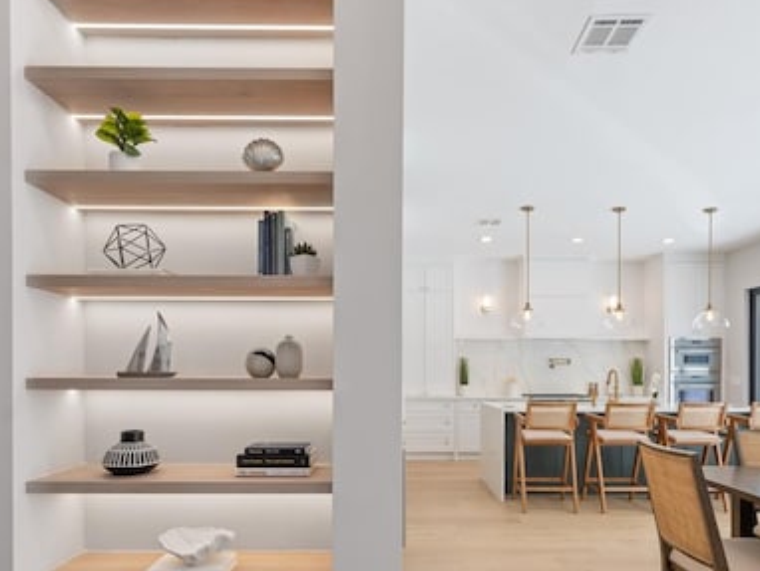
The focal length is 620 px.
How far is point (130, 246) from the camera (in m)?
2.225
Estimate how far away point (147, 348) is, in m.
2.069
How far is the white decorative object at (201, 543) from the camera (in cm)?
204.3
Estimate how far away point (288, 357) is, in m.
2.084
